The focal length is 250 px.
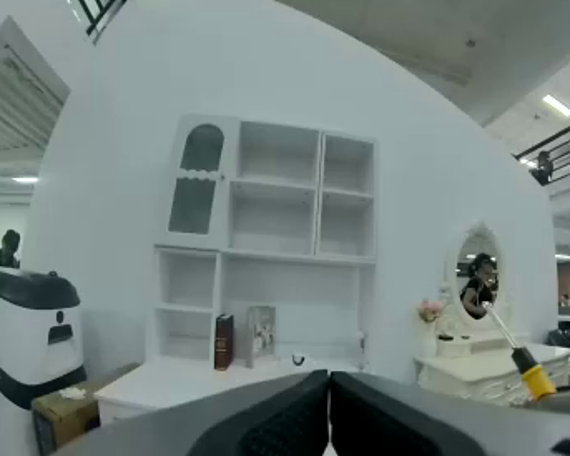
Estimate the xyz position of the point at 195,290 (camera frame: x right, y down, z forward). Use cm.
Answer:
(-47.2, 31.8, 127.3)

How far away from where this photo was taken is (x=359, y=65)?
64.40 inches

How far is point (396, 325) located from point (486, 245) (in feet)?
3.000

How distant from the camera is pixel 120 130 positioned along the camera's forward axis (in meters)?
1.465

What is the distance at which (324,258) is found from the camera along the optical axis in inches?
43.18

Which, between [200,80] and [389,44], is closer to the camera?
[200,80]

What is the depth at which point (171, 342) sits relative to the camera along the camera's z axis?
3.910ft

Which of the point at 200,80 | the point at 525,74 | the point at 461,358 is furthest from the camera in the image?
the point at 525,74

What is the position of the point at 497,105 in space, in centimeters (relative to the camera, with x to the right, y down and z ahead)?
(486.4, -304.0, 435.9)

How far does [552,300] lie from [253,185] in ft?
8.156

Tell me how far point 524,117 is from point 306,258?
7499 millimetres

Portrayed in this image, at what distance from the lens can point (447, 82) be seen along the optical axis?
459.1 cm

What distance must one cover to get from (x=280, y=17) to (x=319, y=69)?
0.657 meters

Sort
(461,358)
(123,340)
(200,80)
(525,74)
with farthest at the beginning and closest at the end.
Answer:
(525,74), (200,80), (123,340), (461,358)

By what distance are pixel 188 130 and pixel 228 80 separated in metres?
0.594

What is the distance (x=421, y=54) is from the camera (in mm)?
4250

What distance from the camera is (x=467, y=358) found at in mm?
1057

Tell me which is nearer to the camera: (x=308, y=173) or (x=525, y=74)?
(x=308, y=173)

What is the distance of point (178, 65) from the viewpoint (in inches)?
61.38

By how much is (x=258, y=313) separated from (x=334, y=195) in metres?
0.668

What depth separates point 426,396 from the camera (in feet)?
0.226

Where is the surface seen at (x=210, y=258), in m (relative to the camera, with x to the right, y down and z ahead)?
(-0.394, 0.158, 1.310)

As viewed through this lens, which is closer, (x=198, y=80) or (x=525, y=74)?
(x=198, y=80)
